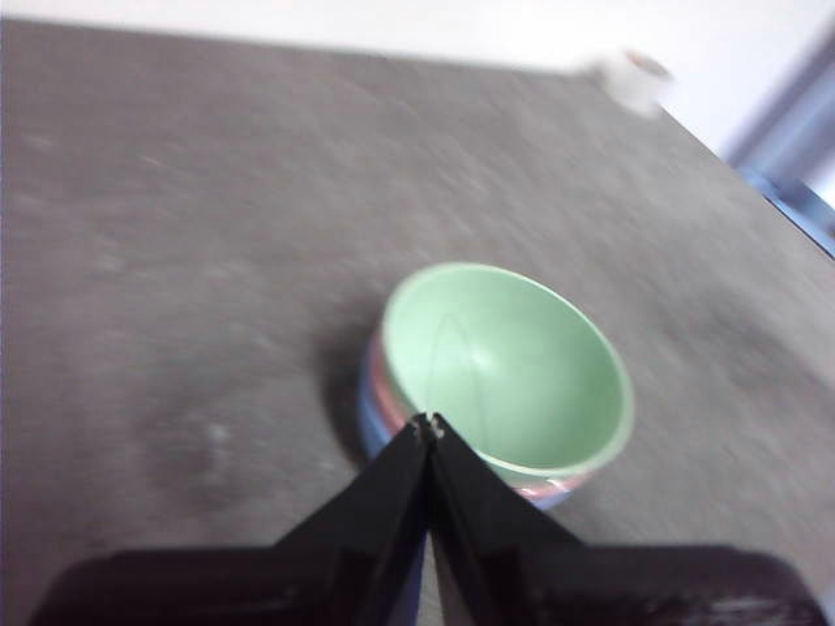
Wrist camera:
Operator: gripper pushed 10 centimeters where it points... still short of the green bowl at (510, 365)? Write 1 for yes and 0 for no.
Robot: 1
Operator: Left or right: where is the green bowl at (510, 365) relative to the jaws?
Robot: right
